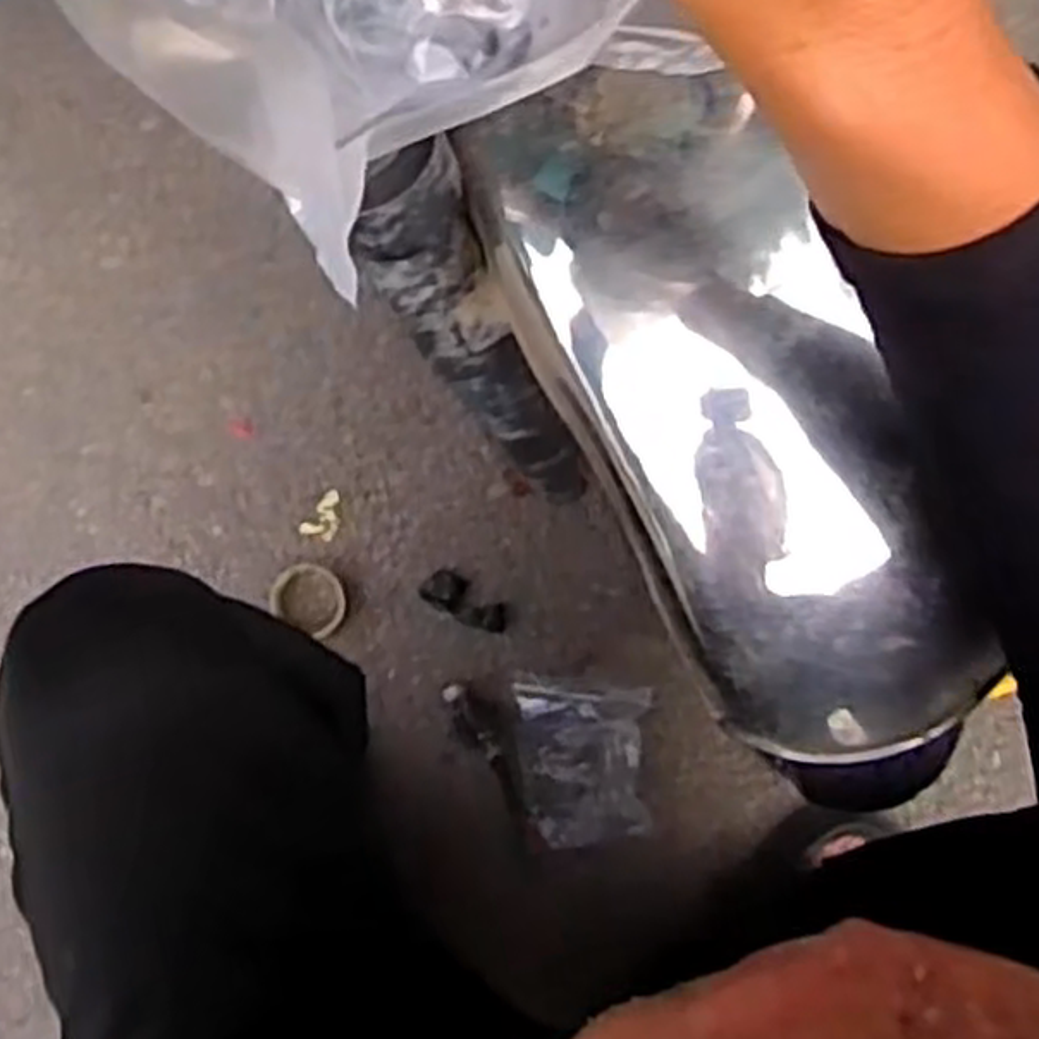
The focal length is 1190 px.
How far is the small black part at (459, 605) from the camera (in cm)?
86.4
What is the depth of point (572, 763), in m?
0.81
